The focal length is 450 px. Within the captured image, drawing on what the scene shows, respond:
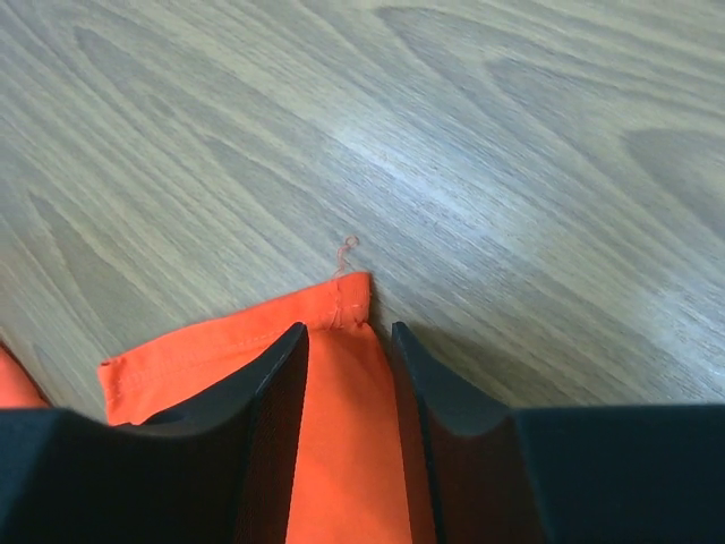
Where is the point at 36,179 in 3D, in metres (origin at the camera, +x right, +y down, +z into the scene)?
(-0.183, -0.054, 0.247)

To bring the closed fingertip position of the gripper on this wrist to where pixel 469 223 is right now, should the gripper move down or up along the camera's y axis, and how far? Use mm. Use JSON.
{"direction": "up", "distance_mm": 35}

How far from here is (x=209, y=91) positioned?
0.614 feet

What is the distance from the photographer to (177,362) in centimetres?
19.9

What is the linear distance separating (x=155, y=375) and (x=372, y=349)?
11.3cm

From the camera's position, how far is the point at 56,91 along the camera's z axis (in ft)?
0.78

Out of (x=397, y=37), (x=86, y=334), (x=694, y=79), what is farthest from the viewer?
(x=86, y=334)

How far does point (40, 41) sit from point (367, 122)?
0.21 m

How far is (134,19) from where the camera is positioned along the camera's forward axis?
0.678 ft

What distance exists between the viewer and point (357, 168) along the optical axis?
15.7 cm

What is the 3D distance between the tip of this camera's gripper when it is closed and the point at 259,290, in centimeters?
4.9

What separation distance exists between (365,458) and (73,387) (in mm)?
180

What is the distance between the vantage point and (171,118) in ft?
0.65

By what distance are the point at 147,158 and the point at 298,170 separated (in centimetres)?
8.6

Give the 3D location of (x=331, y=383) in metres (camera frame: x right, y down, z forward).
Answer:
(-0.012, 0.038, 0.159)

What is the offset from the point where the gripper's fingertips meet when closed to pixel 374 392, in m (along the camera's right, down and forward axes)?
(0.008, 0.021, 0.005)

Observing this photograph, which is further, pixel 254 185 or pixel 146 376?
pixel 146 376

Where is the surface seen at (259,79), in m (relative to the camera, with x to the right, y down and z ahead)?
(-0.041, -0.077, 0.175)

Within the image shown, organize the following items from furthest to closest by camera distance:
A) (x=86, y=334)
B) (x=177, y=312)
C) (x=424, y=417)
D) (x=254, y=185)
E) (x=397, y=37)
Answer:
(x=86, y=334) > (x=177, y=312) > (x=254, y=185) > (x=397, y=37) > (x=424, y=417)

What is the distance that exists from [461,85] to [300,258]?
8.2cm

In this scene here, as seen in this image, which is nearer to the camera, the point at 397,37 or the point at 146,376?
the point at 397,37

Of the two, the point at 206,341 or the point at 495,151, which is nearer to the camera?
the point at 495,151

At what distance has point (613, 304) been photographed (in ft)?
0.40

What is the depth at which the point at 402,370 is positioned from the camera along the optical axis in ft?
0.39

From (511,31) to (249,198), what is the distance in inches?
4.32

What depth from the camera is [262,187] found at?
0.18m

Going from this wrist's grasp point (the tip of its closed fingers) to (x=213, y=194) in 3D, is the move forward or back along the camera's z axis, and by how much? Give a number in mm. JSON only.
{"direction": "forward", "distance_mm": 39}
